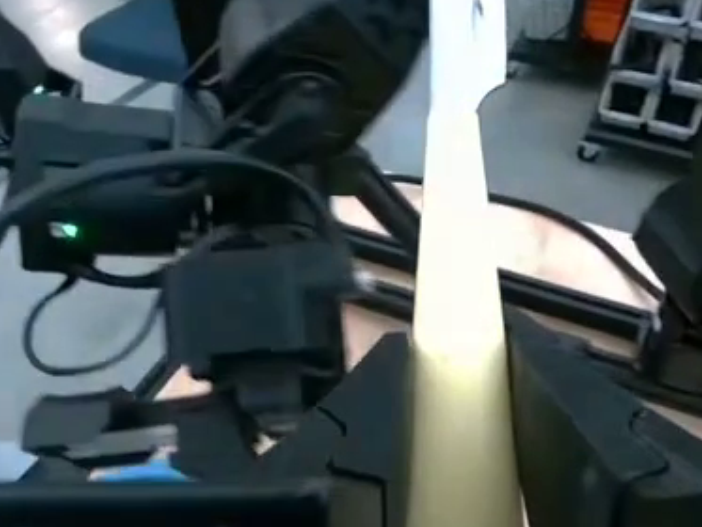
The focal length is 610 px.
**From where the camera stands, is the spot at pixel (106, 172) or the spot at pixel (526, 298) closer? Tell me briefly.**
Going with the spot at pixel (106, 172).

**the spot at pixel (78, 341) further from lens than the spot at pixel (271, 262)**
yep

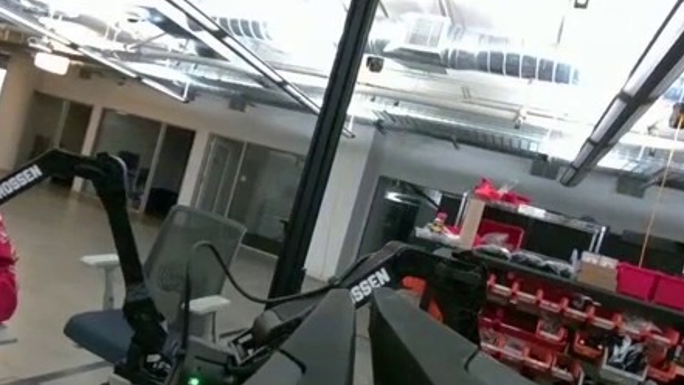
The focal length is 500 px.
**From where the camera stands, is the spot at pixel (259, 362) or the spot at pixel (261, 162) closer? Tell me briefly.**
Going with the spot at pixel (259, 362).

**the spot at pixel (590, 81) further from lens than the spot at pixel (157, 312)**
yep

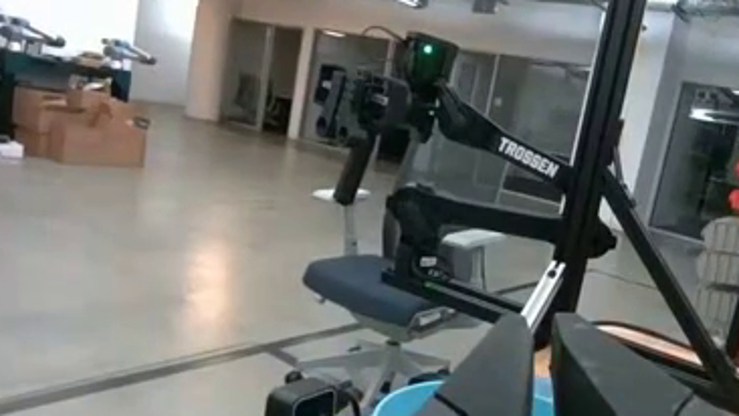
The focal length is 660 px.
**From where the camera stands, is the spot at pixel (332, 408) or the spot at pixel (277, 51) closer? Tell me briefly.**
Going with the spot at pixel (332, 408).

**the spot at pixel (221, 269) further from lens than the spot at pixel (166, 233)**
nope

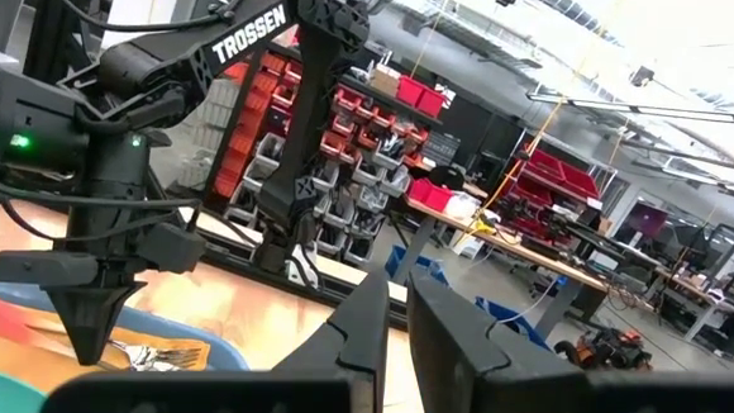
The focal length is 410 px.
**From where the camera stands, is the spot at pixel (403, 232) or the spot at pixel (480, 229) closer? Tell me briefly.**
Going with the spot at pixel (480, 229).

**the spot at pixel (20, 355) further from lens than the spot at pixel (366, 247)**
nope

